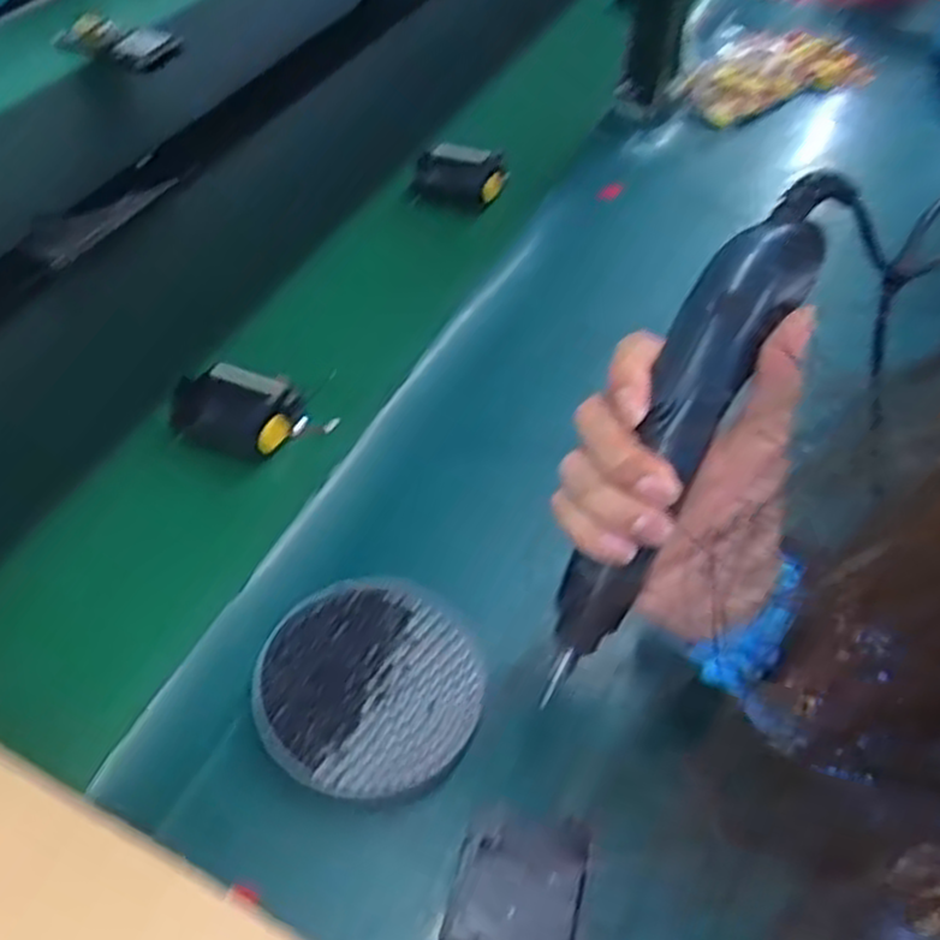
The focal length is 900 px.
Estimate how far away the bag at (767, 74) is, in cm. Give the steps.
Edges: (690, 108), (859, 54)
True size parallel to the image plane ≈ 17.1 cm
Size in pixels = √((859 − 690)² + (108 − 54)²) = 177 px
Depth = focal length × true size ÷ size in pixels = 900 × 17.1 ÷ 177 = 86.9 cm
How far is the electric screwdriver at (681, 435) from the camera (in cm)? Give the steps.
Edges: (840, 174), (539, 706)
True size parallel to the image plane ≈ 25.2 cm
Size in pixels = √((840 − 539)² + (706 − 174)²) = 611 px
Depth = focal length × true size ÷ size in pixels = 900 × 25.2 ÷ 611 = 37.1 cm
